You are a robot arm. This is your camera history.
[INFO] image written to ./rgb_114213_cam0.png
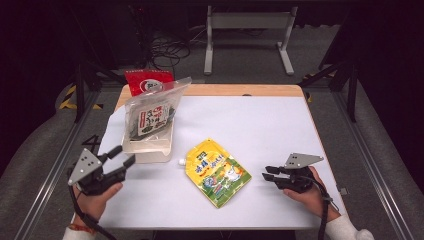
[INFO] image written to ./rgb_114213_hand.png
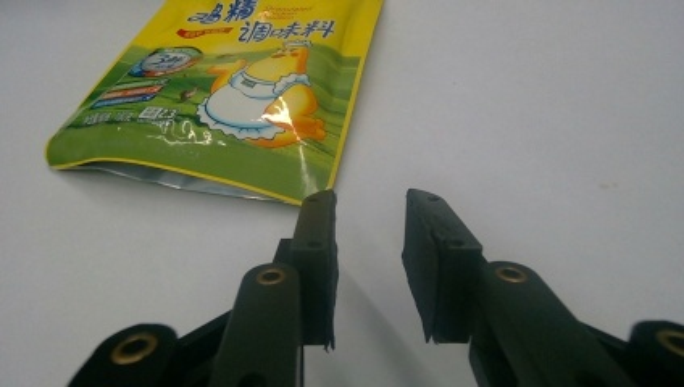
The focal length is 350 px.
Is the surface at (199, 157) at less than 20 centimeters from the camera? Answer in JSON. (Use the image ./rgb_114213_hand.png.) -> {"value": true}
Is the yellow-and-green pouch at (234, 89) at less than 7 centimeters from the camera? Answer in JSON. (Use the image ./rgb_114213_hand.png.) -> {"value": false}
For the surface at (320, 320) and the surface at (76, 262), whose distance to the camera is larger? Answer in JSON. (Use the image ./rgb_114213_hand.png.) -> {"value": "surface at (76, 262)"}
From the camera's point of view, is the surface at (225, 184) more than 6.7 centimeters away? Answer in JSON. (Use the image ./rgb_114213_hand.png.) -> {"value": true}
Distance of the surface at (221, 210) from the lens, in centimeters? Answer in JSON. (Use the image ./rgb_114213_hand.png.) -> {"value_cm": 15.8}
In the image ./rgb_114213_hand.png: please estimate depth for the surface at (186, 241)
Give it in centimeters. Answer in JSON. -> {"value_cm": 15.0}
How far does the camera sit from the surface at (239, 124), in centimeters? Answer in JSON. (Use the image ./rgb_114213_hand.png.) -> {"value_cm": 15.7}
